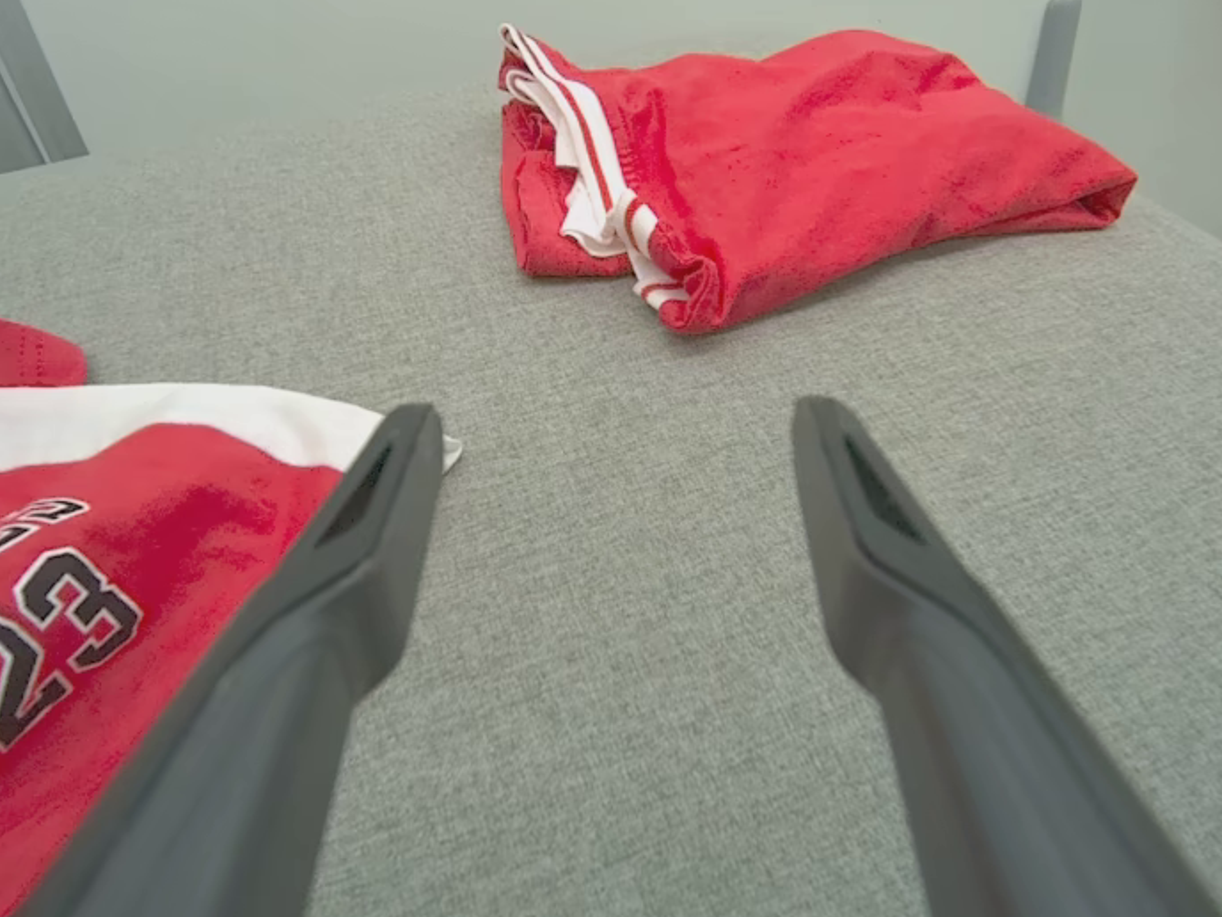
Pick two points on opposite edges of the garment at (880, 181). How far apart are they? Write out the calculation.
True span: about 23.1 cm
Endpoints: (502, 178), (1133, 184)
Span in the image = sqrt((1133 - 502)^2 + (184 - 178)^2) = 631 px
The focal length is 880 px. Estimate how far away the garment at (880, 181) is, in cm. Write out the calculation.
Depth = focal length * true span / span in the image = 880 * 23.1 / 631 = 32.2 cm
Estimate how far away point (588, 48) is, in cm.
79.5
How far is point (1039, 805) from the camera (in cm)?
6.1
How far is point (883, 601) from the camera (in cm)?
8.0
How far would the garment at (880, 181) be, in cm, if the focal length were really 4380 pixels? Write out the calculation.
Depth = focal length * true span / span in the image = 4380 * 23.1 / 631 = 160.3 cm
